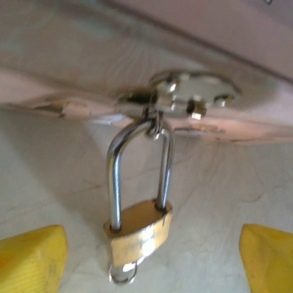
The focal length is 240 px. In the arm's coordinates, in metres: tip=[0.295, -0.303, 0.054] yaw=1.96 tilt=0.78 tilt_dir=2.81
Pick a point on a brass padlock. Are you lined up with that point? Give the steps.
Brass padlock: pixel (139, 231)
Going straight down, the gripper lands at: (148, 235)
Offset right in the picture ≈ -0.004 m
Offset up in the picture ≈ 0.003 m
Picture right, in the arm's axes = (cos(yaw), sin(yaw)) = (cos(1.96), sin(1.96)) = (-0.379, 0.925)
Picture up, in the arm's axes = (-sin(yaw), cos(yaw)) = (-0.925, -0.379)
Move = offset right × picture right + offset up × picture up = -0.004 × (-0.379, 0.925) + 0.003 × (-0.925, -0.379) = (-0.001, -0.005) m
New position = tip + move = (0.295, -0.303) + (-0.001, -0.005) = (0.294, -0.308) m
Length of the move = √((-0.001)² + (-0.005)²) = 0.005 m
Lined up (within 0.02 m)? 0.005 < 0.02, so yes
